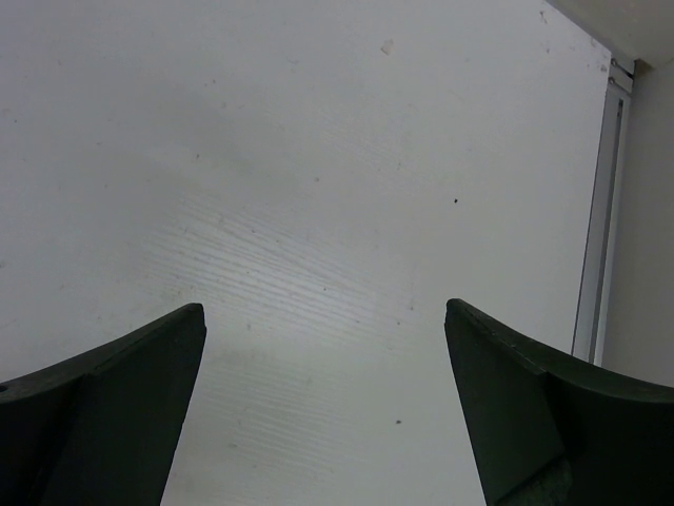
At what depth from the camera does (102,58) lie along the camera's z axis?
0.893ft

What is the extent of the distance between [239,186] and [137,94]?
9.0 cm

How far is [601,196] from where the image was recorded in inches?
17.99

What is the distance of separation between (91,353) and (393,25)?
37.5 cm

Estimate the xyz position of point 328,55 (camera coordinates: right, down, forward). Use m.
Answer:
(-0.009, -0.165, 0.340)

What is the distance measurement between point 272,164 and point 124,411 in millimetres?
236

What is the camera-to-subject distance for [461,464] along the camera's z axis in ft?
1.07

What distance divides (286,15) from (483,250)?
0.844ft

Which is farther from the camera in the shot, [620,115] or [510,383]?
[620,115]

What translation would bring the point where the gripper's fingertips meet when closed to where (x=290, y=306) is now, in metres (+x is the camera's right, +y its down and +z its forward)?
(-0.029, 0.016, 0.145)

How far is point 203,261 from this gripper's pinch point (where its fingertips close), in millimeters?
154

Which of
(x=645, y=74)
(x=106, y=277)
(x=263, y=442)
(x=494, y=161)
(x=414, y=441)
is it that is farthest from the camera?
(x=645, y=74)

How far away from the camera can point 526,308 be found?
1.244 feet

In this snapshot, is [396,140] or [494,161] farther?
[494,161]

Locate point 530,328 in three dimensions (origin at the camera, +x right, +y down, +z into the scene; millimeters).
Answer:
(174, 66, 378)

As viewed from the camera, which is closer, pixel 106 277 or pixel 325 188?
pixel 106 277

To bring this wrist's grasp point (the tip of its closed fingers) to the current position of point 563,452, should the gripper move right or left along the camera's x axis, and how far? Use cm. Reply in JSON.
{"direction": "right", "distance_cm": 4.4}

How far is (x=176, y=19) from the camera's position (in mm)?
296

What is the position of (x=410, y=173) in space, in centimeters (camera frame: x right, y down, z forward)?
(6.0, -7.0, 35.3)

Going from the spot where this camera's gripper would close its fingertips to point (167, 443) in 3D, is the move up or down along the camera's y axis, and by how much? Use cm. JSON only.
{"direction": "down", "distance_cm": 3.3}

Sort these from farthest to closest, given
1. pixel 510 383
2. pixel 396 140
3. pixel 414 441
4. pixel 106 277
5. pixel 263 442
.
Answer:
1. pixel 396 140
2. pixel 414 441
3. pixel 263 442
4. pixel 106 277
5. pixel 510 383

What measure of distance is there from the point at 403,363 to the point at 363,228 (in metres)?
0.11

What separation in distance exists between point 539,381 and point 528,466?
0.02 metres

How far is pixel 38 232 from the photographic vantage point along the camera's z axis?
243mm

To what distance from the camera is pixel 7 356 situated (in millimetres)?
228

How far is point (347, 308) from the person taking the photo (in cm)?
31.1

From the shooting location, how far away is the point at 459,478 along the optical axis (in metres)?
0.33
